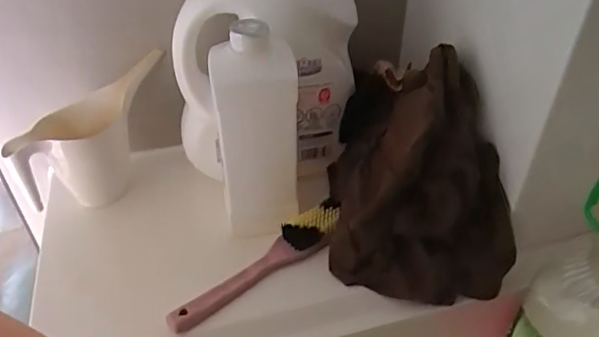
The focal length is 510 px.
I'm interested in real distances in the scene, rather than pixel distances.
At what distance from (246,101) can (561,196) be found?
31.7 centimetres

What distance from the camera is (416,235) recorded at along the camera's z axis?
1.660ft

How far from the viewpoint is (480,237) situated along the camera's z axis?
1.663 ft

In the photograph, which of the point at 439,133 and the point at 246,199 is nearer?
the point at 439,133

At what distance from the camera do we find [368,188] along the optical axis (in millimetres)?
511

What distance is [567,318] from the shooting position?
1.407 ft

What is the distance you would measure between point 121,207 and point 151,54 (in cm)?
18.3

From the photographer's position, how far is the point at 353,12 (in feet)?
1.694

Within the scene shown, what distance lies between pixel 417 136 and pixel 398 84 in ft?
0.429

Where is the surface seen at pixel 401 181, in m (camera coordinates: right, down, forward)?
(0.098, 0.013, 0.489)

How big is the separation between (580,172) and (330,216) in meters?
0.251

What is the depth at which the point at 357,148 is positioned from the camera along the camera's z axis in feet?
1.886

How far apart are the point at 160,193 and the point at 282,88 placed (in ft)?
0.848

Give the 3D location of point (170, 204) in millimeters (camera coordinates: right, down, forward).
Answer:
(-154, 42, 612)

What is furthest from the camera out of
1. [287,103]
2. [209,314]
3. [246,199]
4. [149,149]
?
[149,149]

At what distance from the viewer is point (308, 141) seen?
598 millimetres

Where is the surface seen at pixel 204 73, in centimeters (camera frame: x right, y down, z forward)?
(-10.4, -10.5, 56.0)

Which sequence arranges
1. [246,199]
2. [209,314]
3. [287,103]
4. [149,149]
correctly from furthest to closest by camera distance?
[149,149], [246,199], [209,314], [287,103]

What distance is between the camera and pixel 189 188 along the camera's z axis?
2.032ft

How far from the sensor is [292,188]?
544mm

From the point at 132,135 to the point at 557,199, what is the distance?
1.645 feet

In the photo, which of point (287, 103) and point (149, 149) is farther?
point (149, 149)
